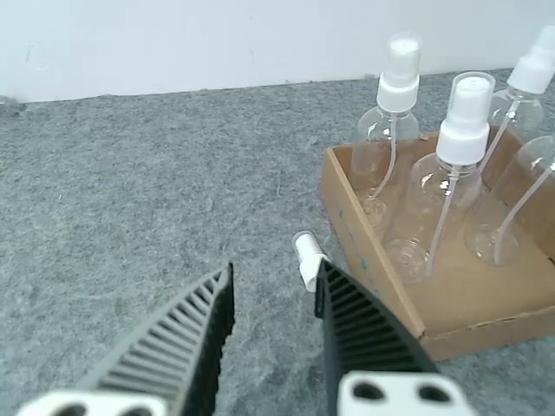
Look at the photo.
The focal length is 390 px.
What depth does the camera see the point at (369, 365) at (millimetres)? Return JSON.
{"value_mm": 87}

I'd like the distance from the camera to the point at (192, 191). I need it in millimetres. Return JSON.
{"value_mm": 380}

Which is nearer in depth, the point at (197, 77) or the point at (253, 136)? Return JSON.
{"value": "point at (253, 136)"}

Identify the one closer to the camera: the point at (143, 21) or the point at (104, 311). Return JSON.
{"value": "point at (104, 311)"}

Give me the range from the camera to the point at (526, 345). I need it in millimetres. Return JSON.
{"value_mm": 269}

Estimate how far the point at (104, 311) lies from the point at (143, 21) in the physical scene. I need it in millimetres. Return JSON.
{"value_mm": 342}

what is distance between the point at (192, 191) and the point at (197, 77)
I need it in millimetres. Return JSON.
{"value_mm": 212}

